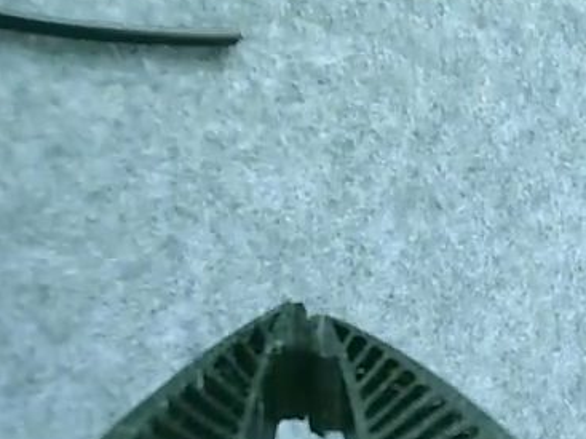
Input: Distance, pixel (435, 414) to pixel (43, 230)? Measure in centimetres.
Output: approx 10 cm
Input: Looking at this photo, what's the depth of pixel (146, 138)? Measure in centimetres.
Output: 17 cm from the camera.
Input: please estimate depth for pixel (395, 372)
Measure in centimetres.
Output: 11 cm from the camera.
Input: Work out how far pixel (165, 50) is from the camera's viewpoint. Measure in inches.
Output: Pixel (165, 50) sits about 7 in away.
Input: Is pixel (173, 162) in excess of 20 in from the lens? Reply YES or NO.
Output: NO
